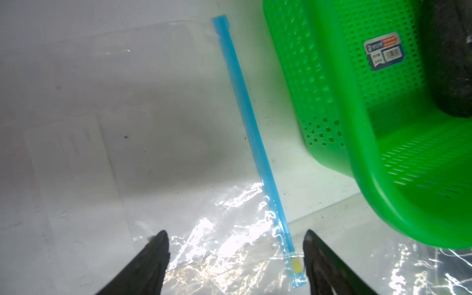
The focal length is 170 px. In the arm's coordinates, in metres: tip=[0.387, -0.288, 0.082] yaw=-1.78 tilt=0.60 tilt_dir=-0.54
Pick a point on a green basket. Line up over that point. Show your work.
Green basket: pixel (320, 34)
Spot straight below the gripper: (218, 204)
Error right in the image ≈ 0.047 m
Error up in the image ≈ 0.110 m
Image right, in the arm's axes = (cos(yaw), sin(yaw)) = (cos(-1.78), sin(-1.78)) = (-0.208, -0.978)
Image up, in the arm's axes = (-sin(yaw), cos(yaw)) = (0.978, -0.208)
Move = error right · image right + error up · image up = 0.047 · (-0.208, -0.978) + 0.110 · (0.978, -0.208) = (0.098, -0.069) m
New position = tip + move = (0.387, -0.288) + (0.098, -0.069) = (0.485, -0.357) m
Distance to move = √(0.098² + (-0.069)²) = 0.120 m
Lined up already (within 0.02 m)? 0.120 ≥ 0.02, so no
